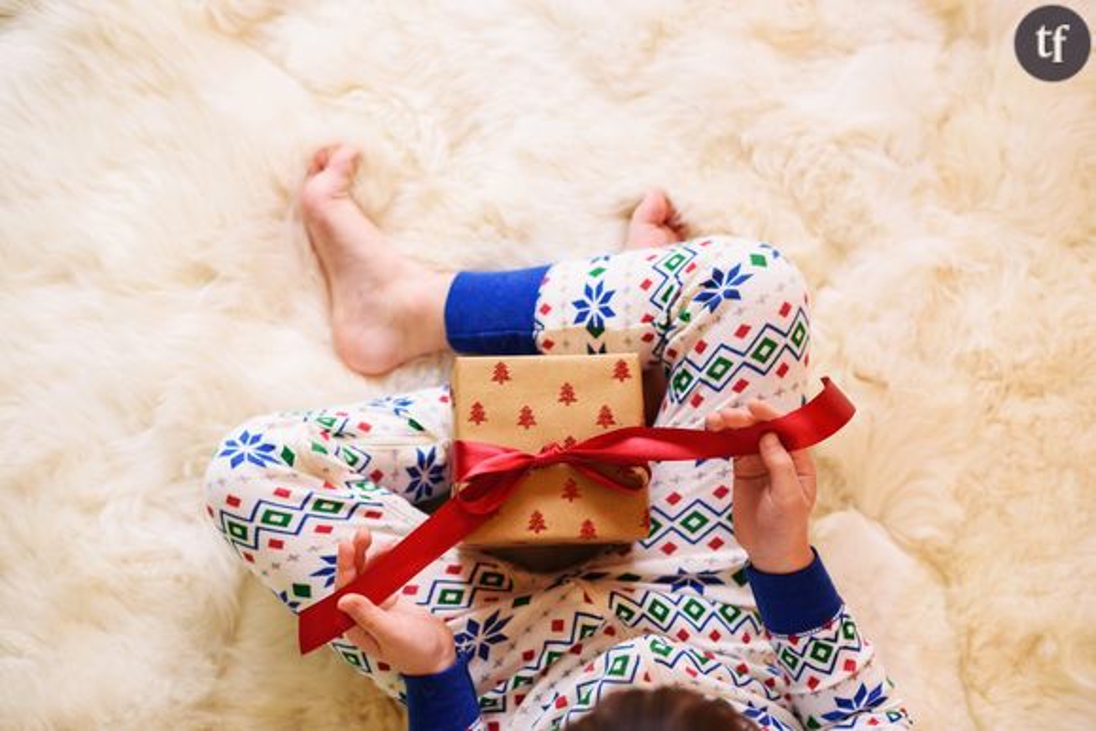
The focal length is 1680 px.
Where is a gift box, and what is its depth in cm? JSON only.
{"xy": [560, 422], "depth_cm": 107.9}
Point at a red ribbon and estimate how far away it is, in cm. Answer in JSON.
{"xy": [581, 456], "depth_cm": 106.2}
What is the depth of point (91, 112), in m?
1.233
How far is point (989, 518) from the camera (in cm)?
120.0
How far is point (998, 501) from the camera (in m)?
1.202
